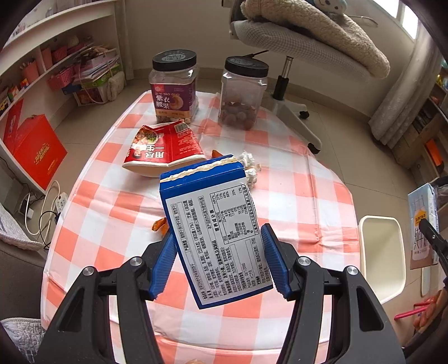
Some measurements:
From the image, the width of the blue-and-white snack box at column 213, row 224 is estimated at 0.055m.
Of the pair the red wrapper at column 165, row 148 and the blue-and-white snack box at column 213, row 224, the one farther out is the red wrapper.
